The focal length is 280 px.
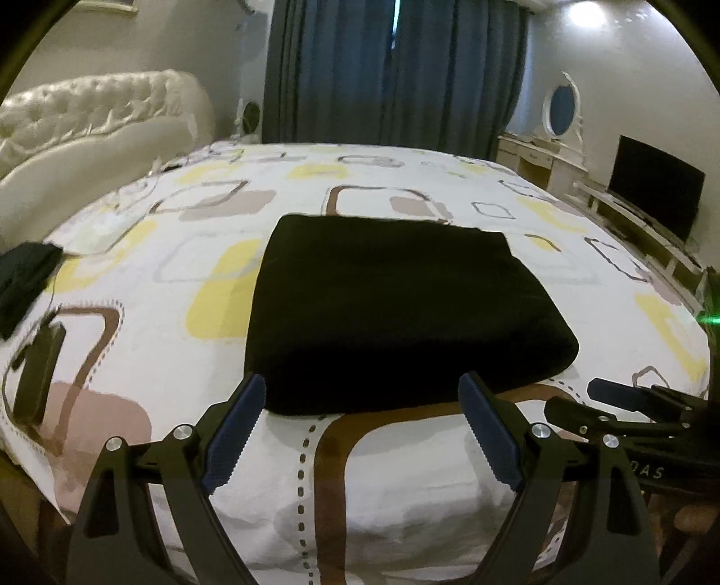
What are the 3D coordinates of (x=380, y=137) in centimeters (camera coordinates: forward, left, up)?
(267.7, -20.3, 181.3)

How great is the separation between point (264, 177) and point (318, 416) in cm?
73.7

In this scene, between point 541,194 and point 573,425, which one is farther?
point 541,194

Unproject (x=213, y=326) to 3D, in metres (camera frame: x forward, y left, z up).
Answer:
(0.246, 0.148, -0.026)

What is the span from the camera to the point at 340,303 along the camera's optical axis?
0.613 feet

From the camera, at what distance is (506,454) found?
6.5 centimetres

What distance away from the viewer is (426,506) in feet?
0.440

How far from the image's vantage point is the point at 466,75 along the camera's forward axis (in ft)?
7.189

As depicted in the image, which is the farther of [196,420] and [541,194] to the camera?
[541,194]

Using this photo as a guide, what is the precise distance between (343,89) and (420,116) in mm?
899

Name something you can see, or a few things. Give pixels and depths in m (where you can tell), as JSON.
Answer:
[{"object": "small dark garment", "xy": [27, 279]}, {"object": "patterned bed cover", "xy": [134, 279], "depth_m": 0.297}, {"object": "TV", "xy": [652, 193]}, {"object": "tufted cream headboard", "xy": [90, 117]}, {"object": "black pants", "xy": [396, 310], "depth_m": 0.188}]

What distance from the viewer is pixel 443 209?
0.589 meters

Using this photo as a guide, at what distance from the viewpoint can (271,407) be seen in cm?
17.1

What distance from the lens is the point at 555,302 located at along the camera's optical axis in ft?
1.076

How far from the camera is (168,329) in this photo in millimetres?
234

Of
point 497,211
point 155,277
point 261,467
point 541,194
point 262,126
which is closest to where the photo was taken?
point 261,467

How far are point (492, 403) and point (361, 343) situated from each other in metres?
0.091

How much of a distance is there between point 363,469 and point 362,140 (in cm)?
316.0
